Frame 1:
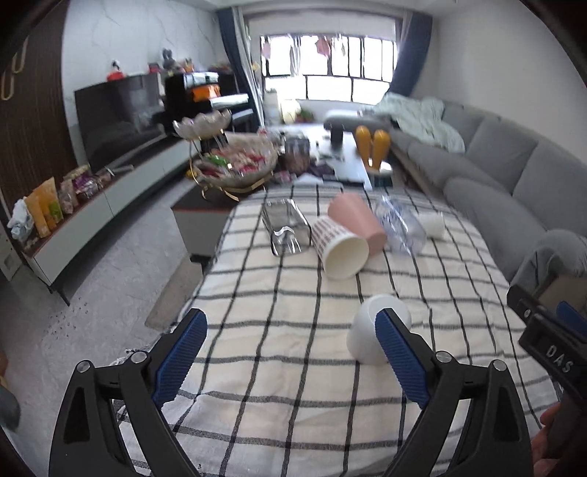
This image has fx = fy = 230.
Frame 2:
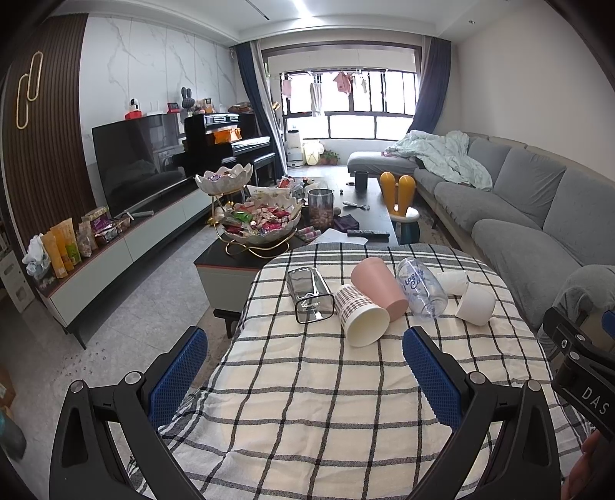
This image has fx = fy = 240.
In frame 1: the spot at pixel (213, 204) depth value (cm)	69.7
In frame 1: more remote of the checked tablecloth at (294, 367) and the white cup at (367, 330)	checked tablecloth
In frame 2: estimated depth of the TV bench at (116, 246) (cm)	109.3
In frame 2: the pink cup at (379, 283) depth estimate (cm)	38.1
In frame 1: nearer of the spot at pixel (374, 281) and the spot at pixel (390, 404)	spot at pixel (390, 404)
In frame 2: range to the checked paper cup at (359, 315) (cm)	31.6
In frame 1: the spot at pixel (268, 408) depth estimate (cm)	19.1
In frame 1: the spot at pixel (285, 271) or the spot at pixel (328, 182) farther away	spot at pixel (328, 182)
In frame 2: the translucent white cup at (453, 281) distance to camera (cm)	39.5
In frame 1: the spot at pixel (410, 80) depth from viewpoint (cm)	220.5
